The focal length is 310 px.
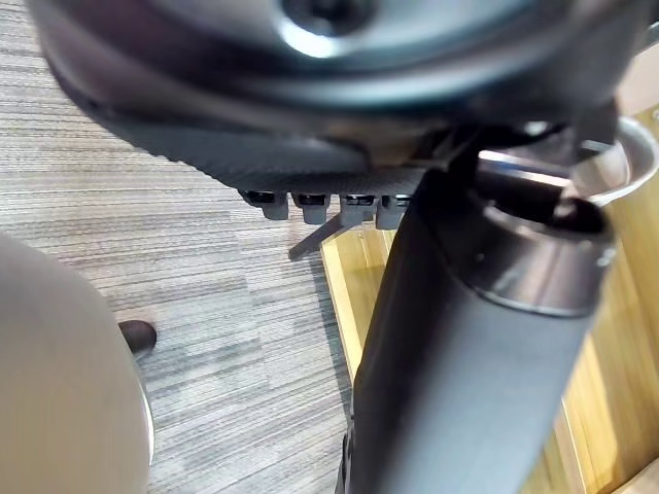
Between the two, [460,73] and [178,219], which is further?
[178,219]

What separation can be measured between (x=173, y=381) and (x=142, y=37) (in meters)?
0.575

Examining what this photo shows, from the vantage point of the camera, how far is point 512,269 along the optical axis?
3.8cm

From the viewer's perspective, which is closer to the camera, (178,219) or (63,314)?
(63,314)

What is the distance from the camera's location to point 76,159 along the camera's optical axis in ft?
1.578

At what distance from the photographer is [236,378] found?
0.552 meters

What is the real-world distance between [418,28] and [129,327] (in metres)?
0.556

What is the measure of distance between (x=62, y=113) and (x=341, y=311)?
0.554 metres

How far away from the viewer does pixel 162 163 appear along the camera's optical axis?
0.542m

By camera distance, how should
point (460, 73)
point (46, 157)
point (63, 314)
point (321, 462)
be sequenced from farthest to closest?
point (321, 462)
point (46, 157)
point (63, 314)
point (460, 73)

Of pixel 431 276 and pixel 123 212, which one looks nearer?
pixel 431 276

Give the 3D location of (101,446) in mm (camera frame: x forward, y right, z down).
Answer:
(143, -113, 86)

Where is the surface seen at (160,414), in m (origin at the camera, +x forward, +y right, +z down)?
(0.489, -0.289, 0.242)

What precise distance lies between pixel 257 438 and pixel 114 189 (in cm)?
49.0

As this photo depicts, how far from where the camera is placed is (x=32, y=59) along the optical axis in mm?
470

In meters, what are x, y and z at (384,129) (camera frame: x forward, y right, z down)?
(0.045, 0.006, -0.019)

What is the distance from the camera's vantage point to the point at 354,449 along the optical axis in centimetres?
6.2

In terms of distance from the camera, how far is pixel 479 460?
0.148ft

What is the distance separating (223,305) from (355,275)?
0.810ft

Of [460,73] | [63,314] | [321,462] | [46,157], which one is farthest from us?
[321,462]

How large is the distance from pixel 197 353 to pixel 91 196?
0.302 m

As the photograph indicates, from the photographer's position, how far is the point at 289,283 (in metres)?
0.631

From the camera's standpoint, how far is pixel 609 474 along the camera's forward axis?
278 mm
